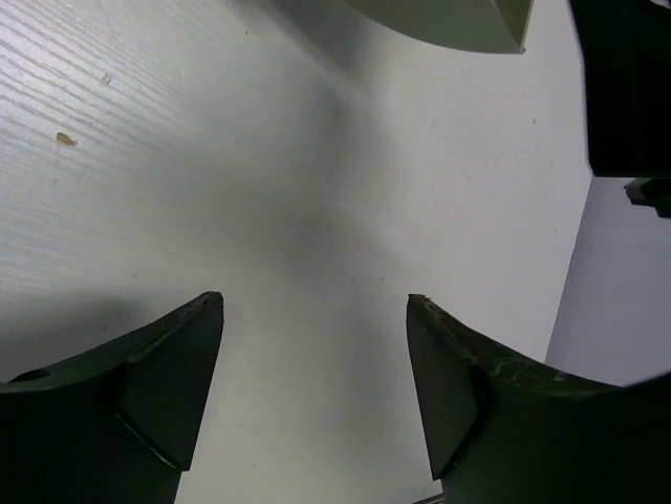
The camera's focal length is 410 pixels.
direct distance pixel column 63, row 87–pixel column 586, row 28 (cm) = 21
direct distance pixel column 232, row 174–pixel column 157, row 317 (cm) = 8
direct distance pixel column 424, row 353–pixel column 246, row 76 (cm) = 16
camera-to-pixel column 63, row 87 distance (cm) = 15
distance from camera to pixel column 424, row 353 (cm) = 12
